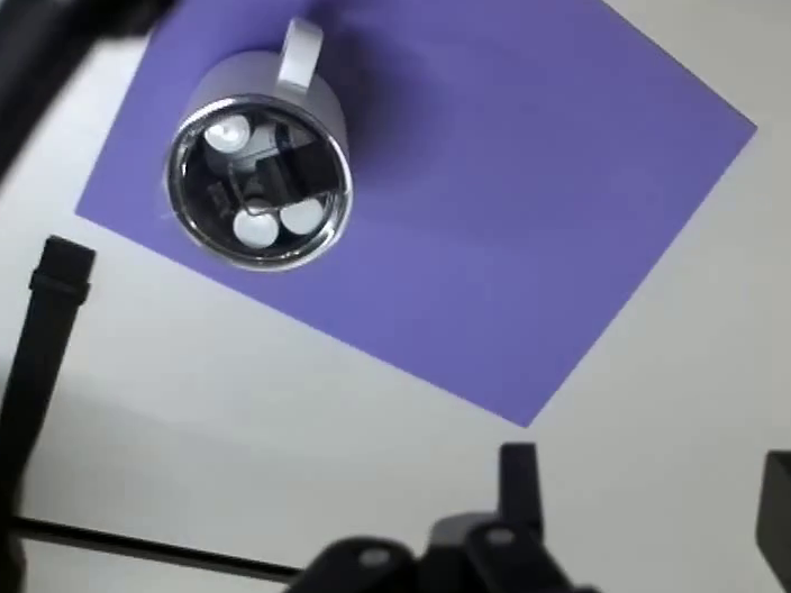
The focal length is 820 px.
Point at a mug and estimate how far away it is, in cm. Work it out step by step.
Pixel: (260, 171)
Edges: (231, 56), (284, 269)
Size in pixels = sqrt((284 - 231)^2 + (269 - 56)^2) = 219 px
Real size ≈ 11.3 cm
Depth = focal length * real size / size in pixels = 820 * 11.3 / 219 = 42.3 cm
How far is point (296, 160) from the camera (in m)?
0.394
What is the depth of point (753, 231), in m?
0.567
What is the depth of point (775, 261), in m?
0.583
